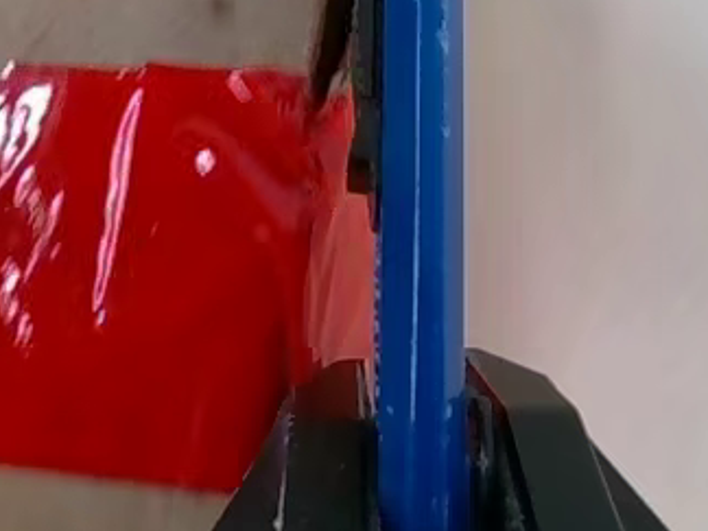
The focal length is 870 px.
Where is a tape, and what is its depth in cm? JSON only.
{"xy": [77, 267], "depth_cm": 11.4}
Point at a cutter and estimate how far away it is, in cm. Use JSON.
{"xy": [418, 228], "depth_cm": 7.0}
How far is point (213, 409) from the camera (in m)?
0.112
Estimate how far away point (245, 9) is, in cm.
12.1
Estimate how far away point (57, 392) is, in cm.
11.4
